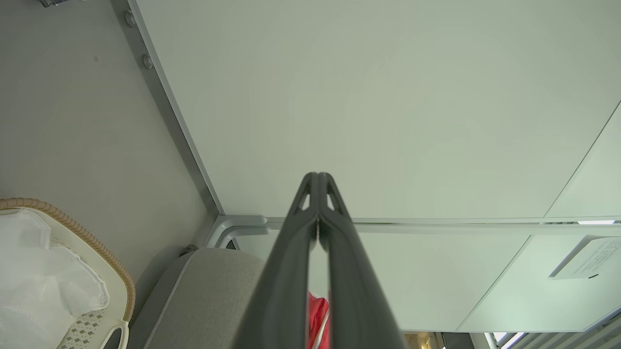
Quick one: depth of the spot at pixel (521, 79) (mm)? About 522 mm from the camera.
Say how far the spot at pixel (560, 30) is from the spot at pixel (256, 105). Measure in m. Looks like 0.692 m.
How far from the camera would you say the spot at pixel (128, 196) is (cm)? Looks like 57.9 cm.
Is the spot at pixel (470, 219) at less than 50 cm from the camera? No.
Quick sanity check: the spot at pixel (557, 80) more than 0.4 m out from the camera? Yes.
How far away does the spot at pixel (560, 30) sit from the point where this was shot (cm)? I'd say 45.3 cm.
